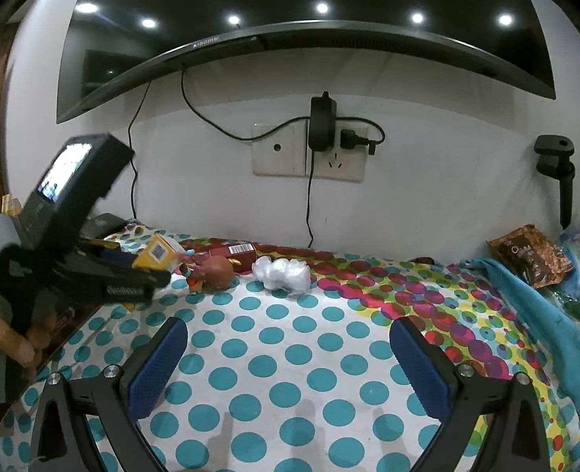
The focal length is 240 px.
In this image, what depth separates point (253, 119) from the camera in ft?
1.115

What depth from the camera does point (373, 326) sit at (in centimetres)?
22.9

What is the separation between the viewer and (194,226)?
44.3 cm

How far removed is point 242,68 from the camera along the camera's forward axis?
31.0cm

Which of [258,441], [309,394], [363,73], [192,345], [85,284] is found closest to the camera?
[85,284]

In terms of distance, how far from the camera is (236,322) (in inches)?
9.29

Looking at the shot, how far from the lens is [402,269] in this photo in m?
0.332

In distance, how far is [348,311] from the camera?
0.252m

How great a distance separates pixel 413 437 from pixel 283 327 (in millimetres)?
163

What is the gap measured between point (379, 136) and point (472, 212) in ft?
0.639

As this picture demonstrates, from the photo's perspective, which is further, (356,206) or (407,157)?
(356,206)

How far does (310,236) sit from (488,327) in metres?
0.302

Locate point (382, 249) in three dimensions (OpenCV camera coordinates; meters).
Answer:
(0.149, 0.021, 0.369)

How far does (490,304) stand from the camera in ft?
0.783

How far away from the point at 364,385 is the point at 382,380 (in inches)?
0.71

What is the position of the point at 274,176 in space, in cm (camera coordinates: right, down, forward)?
(-2.3, -9.3, 36.8)

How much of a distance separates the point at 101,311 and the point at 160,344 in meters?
0.244

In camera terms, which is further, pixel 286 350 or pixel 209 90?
pixel 209 90

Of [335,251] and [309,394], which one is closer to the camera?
[309,394]

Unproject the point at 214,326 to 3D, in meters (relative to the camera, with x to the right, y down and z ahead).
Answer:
(-0.078, 0.093, 0.228)

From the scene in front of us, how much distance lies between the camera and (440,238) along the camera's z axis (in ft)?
1.102

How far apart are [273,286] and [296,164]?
183mm

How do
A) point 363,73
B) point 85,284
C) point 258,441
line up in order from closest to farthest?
point 85,284 → point 258,441 → point 363,73
